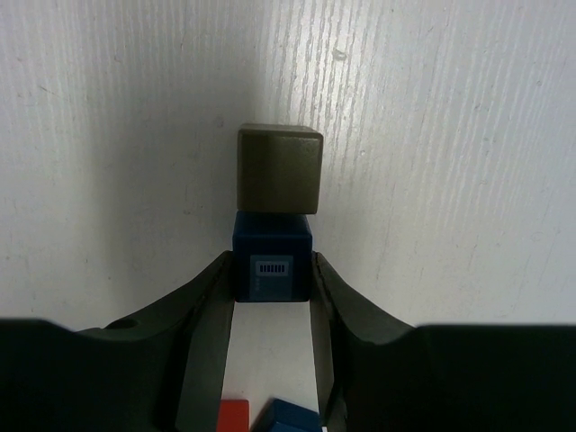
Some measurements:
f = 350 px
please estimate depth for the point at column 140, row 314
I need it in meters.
approx. 0.082 meters
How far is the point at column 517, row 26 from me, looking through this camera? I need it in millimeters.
approx. 139 millimeters
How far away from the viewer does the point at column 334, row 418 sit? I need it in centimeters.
approx. 8.1 centimeters
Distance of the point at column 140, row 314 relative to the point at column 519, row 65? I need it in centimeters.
approx. 16.9 centimeters
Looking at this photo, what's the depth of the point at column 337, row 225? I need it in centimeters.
approx. 16.2 centimeters
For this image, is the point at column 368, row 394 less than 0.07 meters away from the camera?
yep
